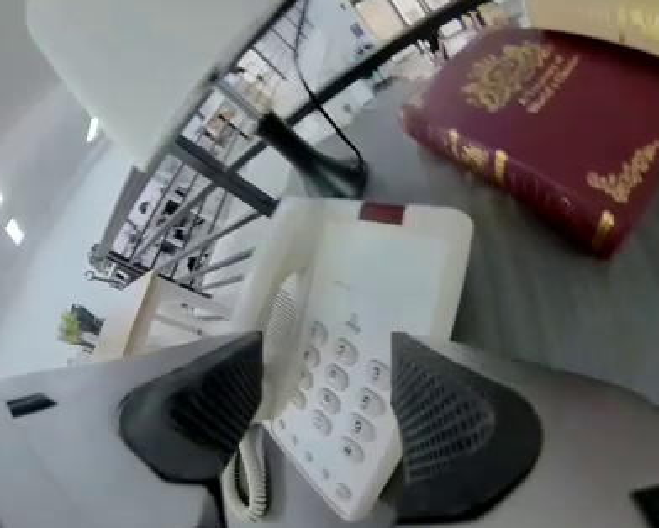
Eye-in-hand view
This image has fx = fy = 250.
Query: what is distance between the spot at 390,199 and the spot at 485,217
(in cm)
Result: 10.4 centimetres
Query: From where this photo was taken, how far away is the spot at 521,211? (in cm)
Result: 16.0 centimetres
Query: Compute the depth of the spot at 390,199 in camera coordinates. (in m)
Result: 0.258 metres
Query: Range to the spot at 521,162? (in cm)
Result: 13.7 centimetres
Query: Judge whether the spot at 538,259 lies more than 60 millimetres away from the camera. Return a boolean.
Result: true
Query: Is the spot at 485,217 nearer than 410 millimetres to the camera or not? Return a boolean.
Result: true
